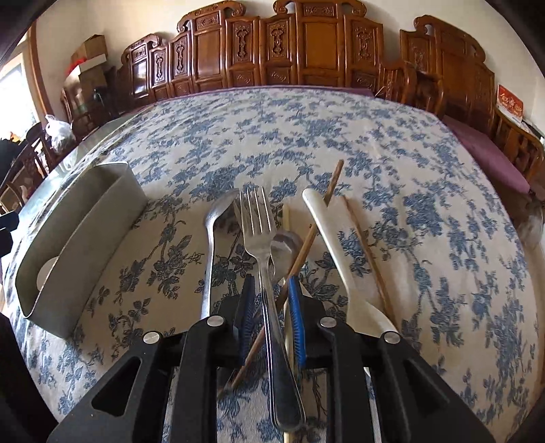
Between the spot at pixel x=216, y=279 and the spot at pixel x=285, y=122, which is further from where the shot was taken? -> the spot at pixel x=285, y=122
Between the spot at pixel x=172, y=138 and the spot at pixel x=394, y=81, which is further from where the shot was taken? -> the spot at pixel x=394, y=81
Between the spot at pixel x=329, y=146 and the spot at pixel x=229, y=322, which is further from where the shot was taken? -> the spot at pixel x=329, y=146
Along the viewing direction, how far away is the spot at pixel x=177, y=253? -> 17.3 cm
